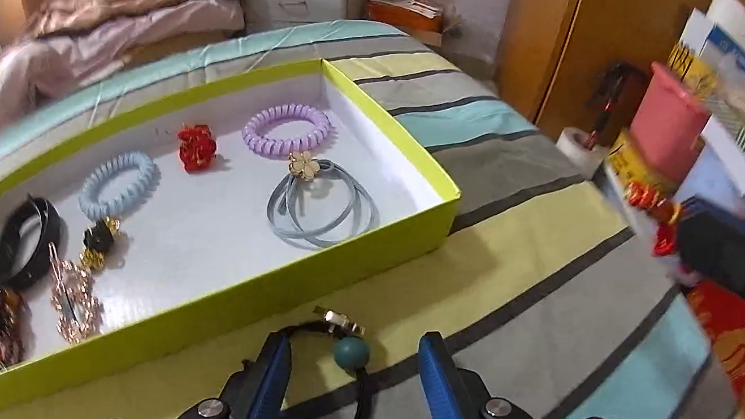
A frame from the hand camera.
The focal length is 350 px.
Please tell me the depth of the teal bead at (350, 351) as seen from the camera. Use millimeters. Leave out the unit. 117
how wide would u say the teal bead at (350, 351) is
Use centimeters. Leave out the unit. 1.3
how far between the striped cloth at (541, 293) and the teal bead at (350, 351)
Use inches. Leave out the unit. 3.8
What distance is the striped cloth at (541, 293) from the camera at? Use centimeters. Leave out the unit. 14.8
